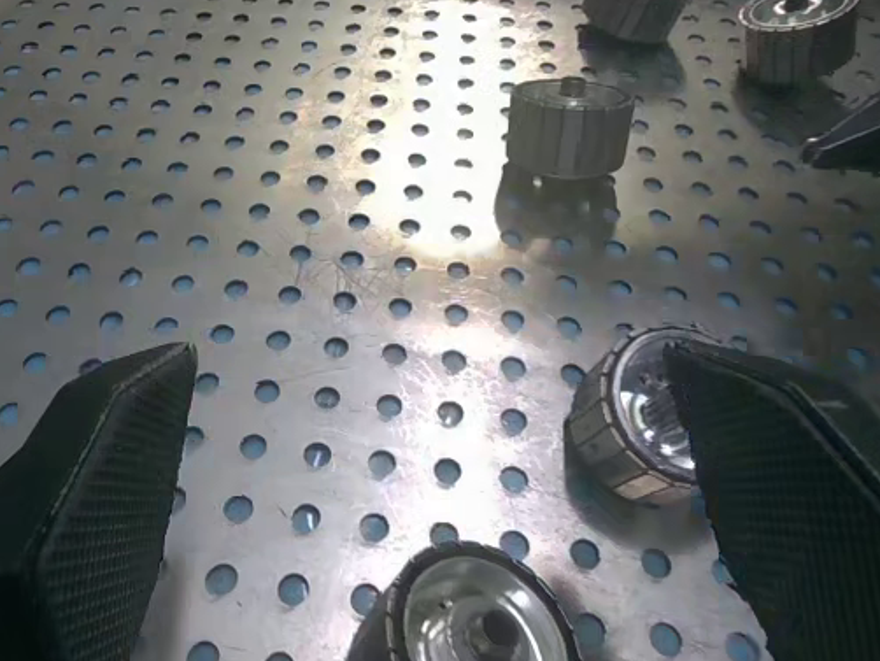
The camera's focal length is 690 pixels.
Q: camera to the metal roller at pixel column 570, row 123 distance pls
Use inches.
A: Approximately 7.7 inches.
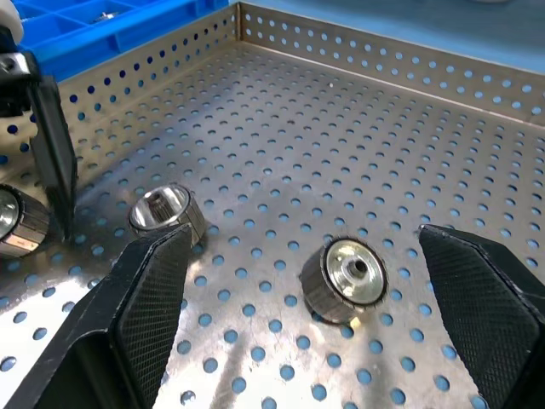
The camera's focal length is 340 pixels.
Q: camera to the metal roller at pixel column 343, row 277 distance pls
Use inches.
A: Approximately 6.0 inches.
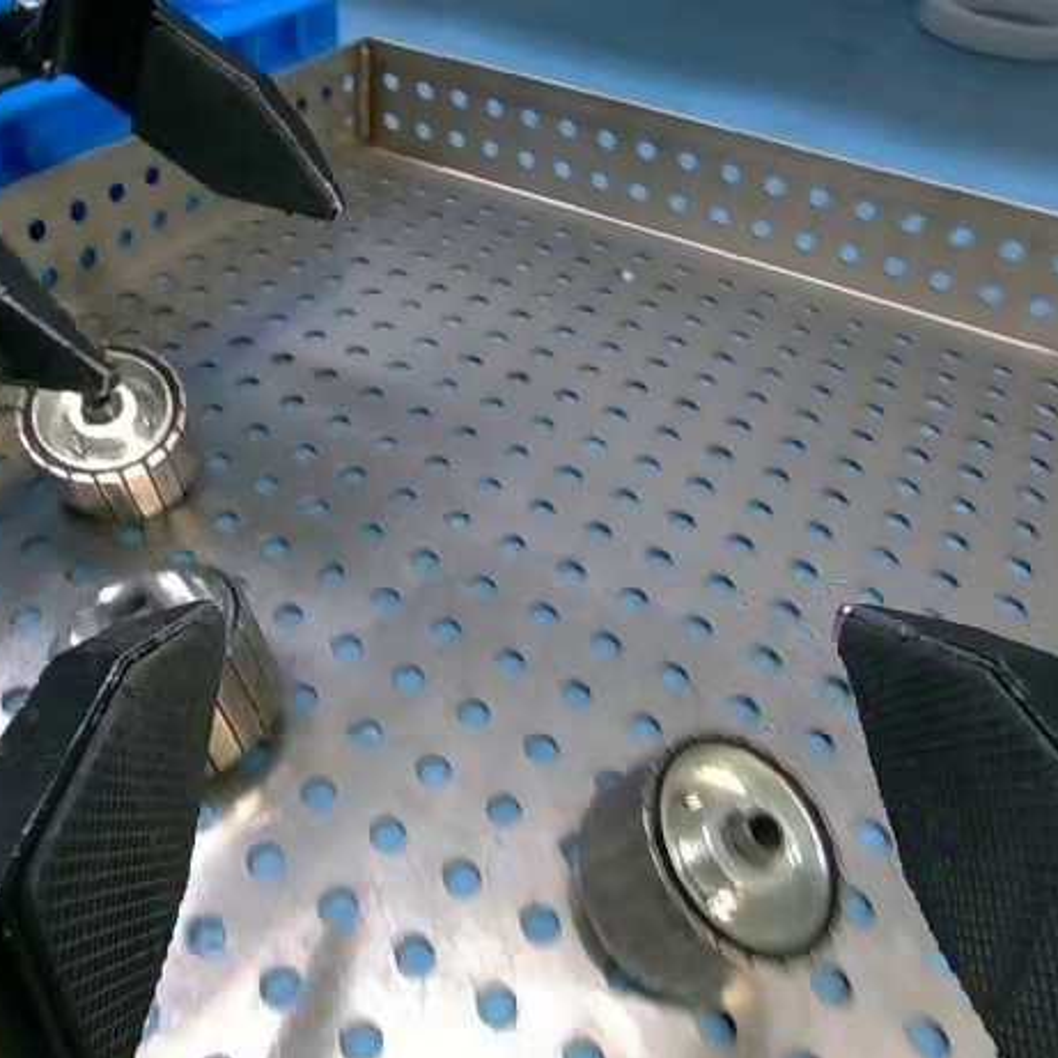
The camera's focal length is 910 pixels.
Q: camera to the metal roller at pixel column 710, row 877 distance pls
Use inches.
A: Approximately 5.1 inches.
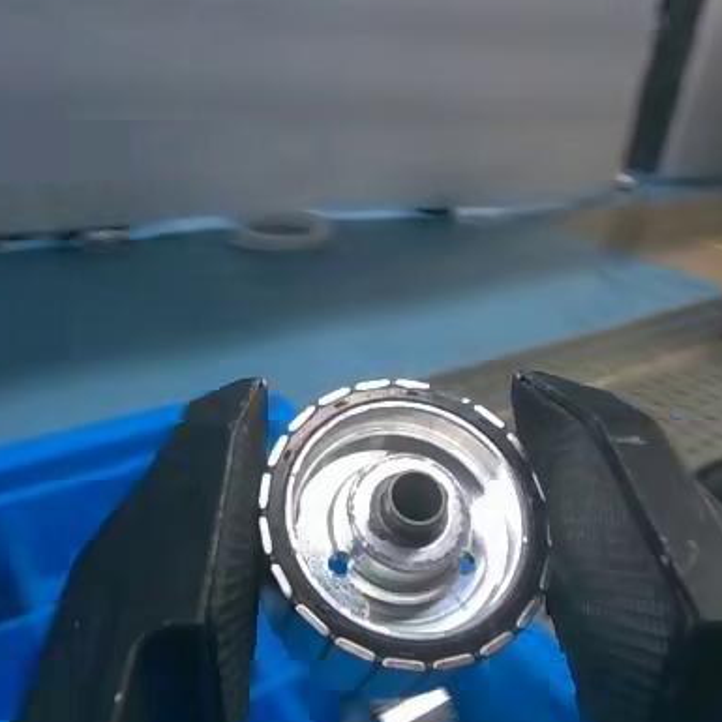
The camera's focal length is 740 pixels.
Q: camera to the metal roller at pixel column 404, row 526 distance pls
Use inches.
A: Approximately 3.3 inches.
